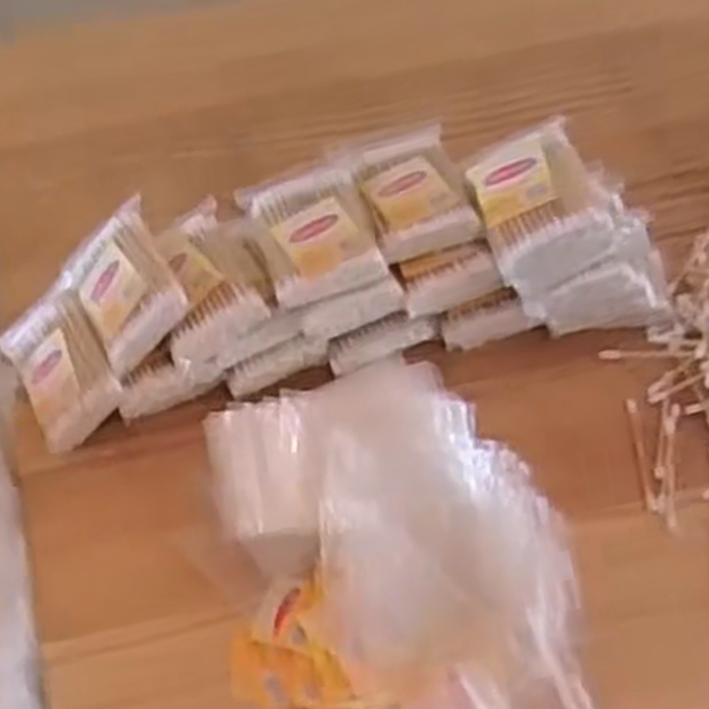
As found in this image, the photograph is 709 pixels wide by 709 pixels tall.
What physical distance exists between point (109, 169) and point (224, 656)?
0.335 metres

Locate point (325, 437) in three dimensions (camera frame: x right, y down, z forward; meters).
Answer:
(-0.015, 0.041, 0.555)

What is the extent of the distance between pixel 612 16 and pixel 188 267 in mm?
436

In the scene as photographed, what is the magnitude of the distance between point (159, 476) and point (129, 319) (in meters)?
0.084

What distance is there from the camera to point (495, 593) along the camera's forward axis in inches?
21.11

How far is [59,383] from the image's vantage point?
58.1 centimetres

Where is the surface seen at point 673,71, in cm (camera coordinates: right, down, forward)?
(22.2, -19.6, 82.6)

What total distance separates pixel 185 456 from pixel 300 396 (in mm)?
73

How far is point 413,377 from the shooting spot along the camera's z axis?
590 mm

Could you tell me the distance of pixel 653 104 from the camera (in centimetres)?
81.1

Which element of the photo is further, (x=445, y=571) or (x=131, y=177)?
(x=131, y=177)

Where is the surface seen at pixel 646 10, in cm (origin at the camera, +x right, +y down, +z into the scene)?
(21.4, -25.2, 87.3)

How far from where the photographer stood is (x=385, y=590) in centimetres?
53.1

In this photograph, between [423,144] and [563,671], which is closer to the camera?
[563,671]

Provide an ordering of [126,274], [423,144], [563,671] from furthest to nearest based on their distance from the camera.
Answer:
[423,144] > [126,274] > [563,671]

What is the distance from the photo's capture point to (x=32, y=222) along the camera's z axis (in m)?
0.673

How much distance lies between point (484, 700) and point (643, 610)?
103 mm

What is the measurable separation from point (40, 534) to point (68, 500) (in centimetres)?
2.4

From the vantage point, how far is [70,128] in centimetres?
72.7

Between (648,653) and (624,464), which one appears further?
(624,464)

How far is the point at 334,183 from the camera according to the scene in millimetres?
625

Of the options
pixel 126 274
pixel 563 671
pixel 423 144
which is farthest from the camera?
pixel 423 144

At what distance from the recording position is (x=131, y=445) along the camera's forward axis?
1.935 feet
